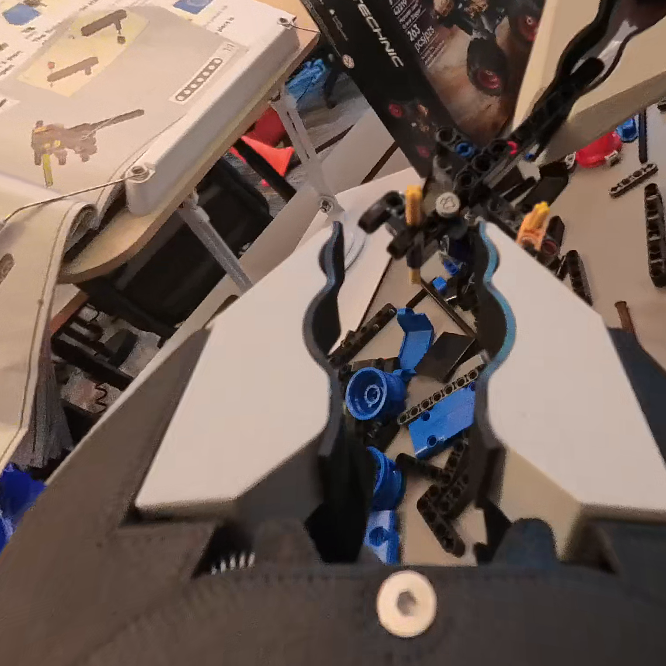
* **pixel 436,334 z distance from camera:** 0.305 m
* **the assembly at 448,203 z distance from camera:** 0.146 m
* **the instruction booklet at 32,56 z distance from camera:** 0.357 m
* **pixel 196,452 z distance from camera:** 0.076 m
